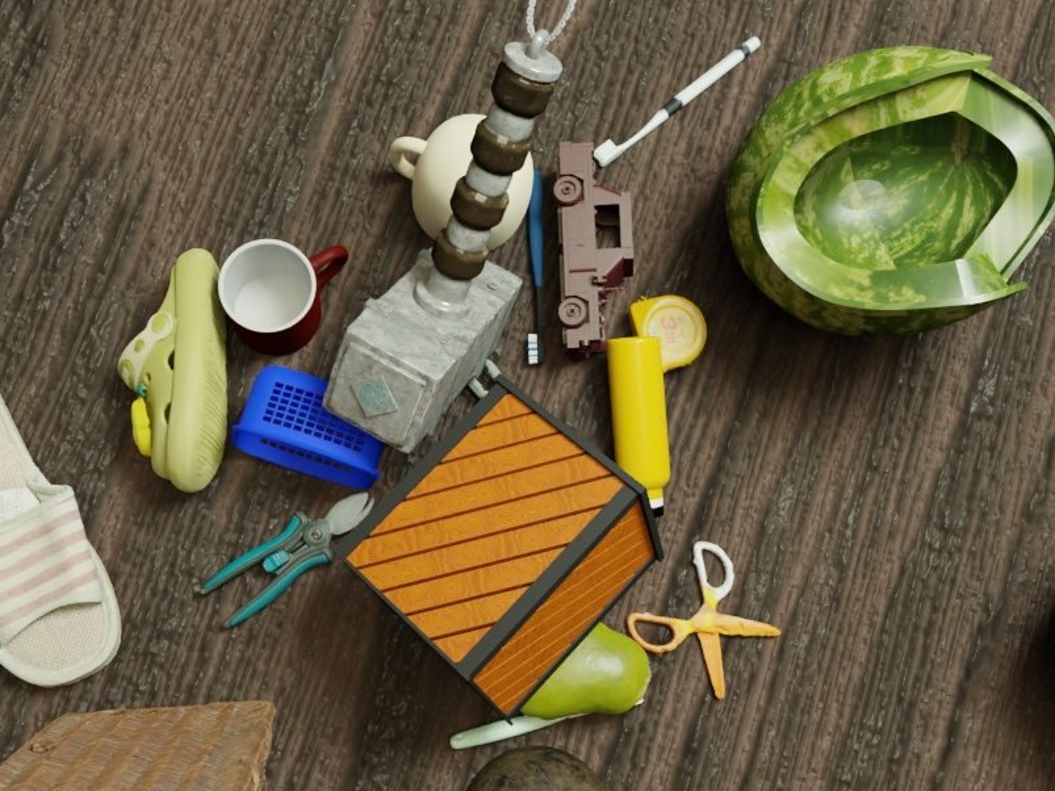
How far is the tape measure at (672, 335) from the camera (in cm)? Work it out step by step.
Edge pixels: (632, 328), (707, 328)
True size across the view: about 6.1 cm
Apparent size = 707 - 632 = 75 px
Focal length: about 1210 px
Depth = focal length * true size / apparent size = 1210 * 6.1 / 75 = 98.4 cm
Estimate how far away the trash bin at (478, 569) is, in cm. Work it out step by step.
Edge pixels: (602, 454), (425, 640)
True size across the view: about 18.7 cm
Apparent size = sqrt((602 - 425)^2 + (640 - 454)^2) = 257 px
Depth = focal length * true size / apparent size = 1210 * 18.7 / 257 = 88.0 cm
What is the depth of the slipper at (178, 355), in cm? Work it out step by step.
Edge pixels: (184, 252), (190, 492)
True size across the view: about 18.4 cm
Apparent size = sqrt((190 - 184)^2 + (492 - 252)^2) = 240 px
Depth = focal length * true size / apparent size = 1210 * 18.4 / 240 = 92.8 cm
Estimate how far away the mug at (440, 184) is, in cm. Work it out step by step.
Edge pixels: (387, 157), (532, 157)
True size across the view: about 11.6 cm
Apparent size = 532 - 387 = 145 px
Depth = focal length * true size / apparent size = 1210 * 11.6 / 145 = 96.8 cm
